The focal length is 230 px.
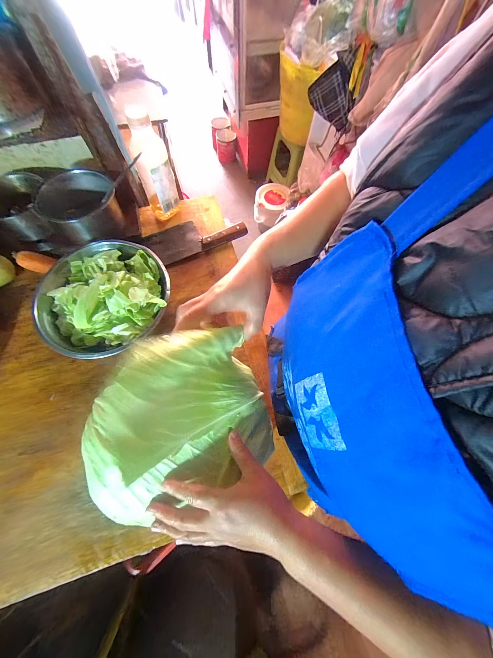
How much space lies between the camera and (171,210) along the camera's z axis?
1.899ft

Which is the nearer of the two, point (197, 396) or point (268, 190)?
point (197, 396)

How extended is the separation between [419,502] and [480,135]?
21.0 cm

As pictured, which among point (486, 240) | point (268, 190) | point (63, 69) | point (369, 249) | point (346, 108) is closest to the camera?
point (486, 240)

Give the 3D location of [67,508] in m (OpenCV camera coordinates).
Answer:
(-0.281, 0.281, 0.367)

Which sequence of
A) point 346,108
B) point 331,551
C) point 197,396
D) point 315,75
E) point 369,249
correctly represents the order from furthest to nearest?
point 315,75 > point 346,108 > point 197,396 > point 331,551 > point 369,249

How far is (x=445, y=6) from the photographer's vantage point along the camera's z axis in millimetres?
527

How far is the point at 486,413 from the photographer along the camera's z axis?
4.56 inches

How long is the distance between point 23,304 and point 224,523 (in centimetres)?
56.0

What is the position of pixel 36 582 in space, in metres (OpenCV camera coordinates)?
(-0.298, 0.359, 0.332)

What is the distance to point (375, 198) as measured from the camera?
0.172 m

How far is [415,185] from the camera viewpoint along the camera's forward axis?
0.154 meters

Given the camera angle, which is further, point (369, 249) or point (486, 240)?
point (369, 249)

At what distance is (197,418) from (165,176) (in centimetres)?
49.0

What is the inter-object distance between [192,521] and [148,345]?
211 mm

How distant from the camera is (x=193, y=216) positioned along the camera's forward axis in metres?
0.594

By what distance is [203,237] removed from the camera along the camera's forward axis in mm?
549

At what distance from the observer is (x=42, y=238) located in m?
0.526

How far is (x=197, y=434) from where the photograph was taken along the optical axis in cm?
29.6

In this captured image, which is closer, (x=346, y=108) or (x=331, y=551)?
(x=331, y=551)

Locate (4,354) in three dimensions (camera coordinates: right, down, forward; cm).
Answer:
(-46.2, 4.8, 44.7)

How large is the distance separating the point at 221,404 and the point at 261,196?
4.749ft

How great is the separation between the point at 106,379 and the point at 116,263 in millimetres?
228
